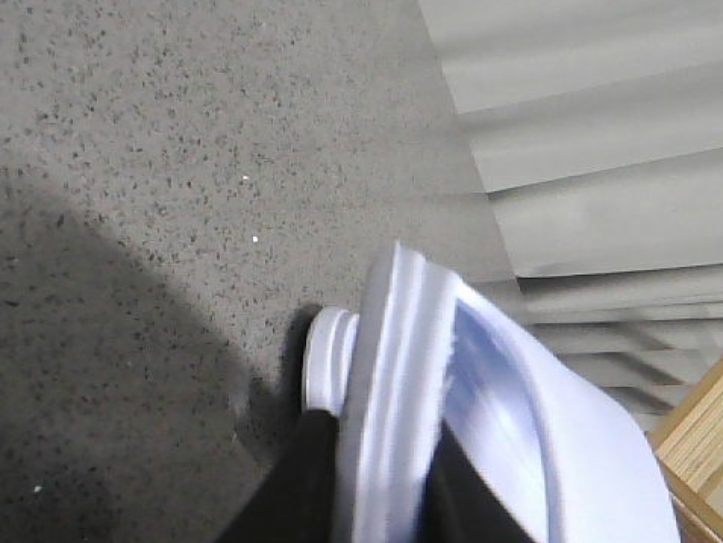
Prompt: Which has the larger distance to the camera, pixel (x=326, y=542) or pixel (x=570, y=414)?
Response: pixel (x=570, y=414)

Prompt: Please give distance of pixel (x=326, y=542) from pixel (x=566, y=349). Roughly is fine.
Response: 44 inches

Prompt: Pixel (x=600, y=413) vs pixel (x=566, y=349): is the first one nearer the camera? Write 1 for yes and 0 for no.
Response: 1

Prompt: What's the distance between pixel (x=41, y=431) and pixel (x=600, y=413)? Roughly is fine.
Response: 6 inches

